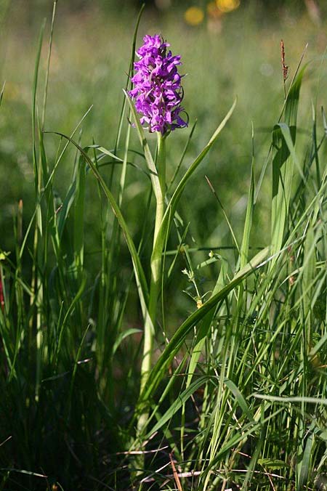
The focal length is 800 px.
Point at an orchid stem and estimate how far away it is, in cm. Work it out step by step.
Pixel: (155, 280)
Edges: (139, 432), (163, 138)
Size in pixels = sqrt((163 - 139)^2 + (432 - 138)^2) = 295 px
True size ≈ 23.0 cm
Depth = focal length * true size / size in pixels = 800 * 23.0 / 295 = 62.4 cm
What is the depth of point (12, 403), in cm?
63.7
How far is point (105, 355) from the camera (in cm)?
67.8
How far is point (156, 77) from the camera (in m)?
0.57
